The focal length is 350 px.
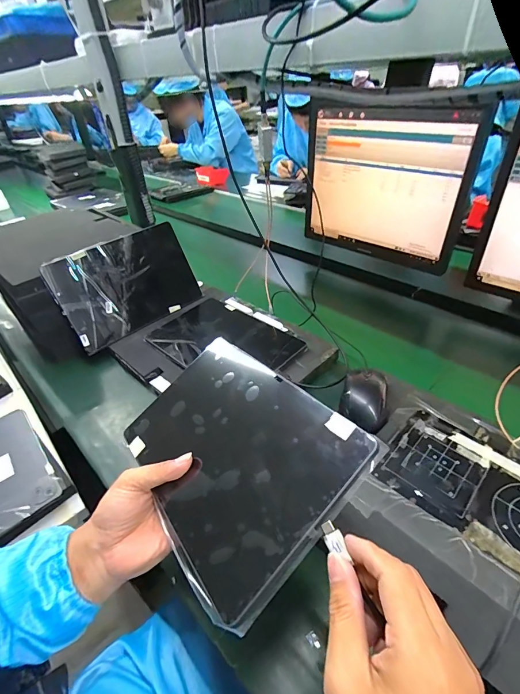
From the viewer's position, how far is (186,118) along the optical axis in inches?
79.86

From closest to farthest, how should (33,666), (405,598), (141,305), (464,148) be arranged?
(405,598) < (33,666) < (464,148) < (141,305)

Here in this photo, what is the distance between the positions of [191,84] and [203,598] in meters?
2.05

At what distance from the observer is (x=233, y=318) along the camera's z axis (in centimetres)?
66.2

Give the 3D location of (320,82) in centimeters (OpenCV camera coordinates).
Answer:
(7.5, -32.9, 43.3)

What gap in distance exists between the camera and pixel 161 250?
69.2 centimetres

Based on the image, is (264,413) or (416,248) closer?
(264,413)

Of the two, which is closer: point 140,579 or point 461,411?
point 461,411

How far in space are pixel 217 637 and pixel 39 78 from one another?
3.688 feet

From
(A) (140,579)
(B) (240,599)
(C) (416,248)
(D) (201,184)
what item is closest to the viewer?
(B) (240,599)

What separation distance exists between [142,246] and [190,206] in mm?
769

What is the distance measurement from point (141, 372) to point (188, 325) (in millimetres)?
132

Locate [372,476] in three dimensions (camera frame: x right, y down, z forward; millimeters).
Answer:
(130, 150, 403)

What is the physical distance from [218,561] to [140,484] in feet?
0.35

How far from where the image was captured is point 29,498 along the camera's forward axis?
1.743ft

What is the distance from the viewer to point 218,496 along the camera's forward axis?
0.30m

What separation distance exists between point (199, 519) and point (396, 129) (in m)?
0.76

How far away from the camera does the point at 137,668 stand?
416mm

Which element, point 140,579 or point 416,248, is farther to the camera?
point 140,579

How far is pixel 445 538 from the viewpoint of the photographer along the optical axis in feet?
1.15

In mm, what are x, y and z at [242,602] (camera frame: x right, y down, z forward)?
(-12, 175, 239)

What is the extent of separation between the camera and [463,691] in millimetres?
170

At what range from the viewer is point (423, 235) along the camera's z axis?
0.71 meters
